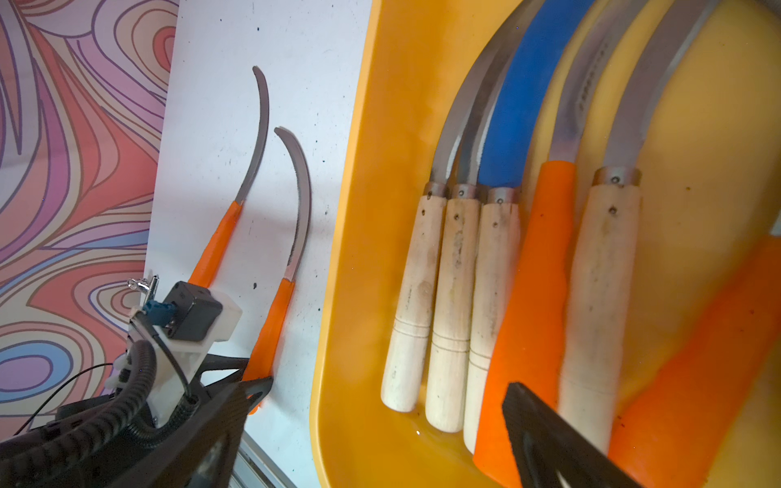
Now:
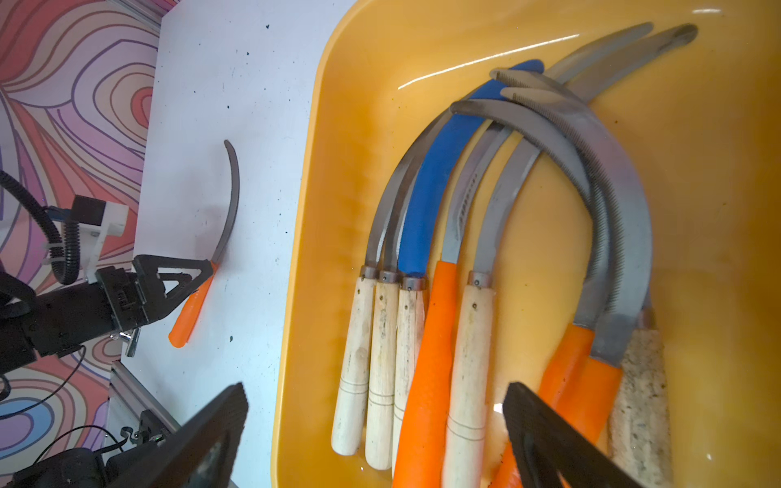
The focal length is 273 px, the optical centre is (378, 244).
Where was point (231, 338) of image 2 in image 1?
[254, 285]
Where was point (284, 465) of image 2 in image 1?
[326, 416]
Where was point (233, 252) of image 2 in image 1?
[260, 190]
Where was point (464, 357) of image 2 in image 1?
[593, 281]
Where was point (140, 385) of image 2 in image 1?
hidden
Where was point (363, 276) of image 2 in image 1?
[429, 194]
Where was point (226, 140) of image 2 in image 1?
[255, 67]
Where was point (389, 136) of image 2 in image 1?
[468, 19]
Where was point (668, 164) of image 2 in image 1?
out of view
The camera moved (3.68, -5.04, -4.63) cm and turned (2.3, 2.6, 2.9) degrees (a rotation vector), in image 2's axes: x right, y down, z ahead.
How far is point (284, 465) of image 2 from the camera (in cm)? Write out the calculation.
In image 1: (326, 416)
Lens distortion: small, but non-square pixels can throw off triangulation
Estimated depth: about 20.1 cm
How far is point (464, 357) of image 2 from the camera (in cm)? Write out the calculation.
In image 1: (593, 281)
Lens distortion: small
Corrected for the turn = (593, 281) rotated by (-2.3, -2.6, -2.9) degrees = (576, 280)
Disparity in x = 576 - 464 = 112 px
Pixels from centre = 576 - 378 = 198 px
Depth = (focal length * move right - pixels from centre * move ahead) / disparity = (273 * 3.68 - 198 * (-4.63)) / 112 = (1004.64 - (-916.74)) / 112 = 1921.38 / 112 = 17.2 cm
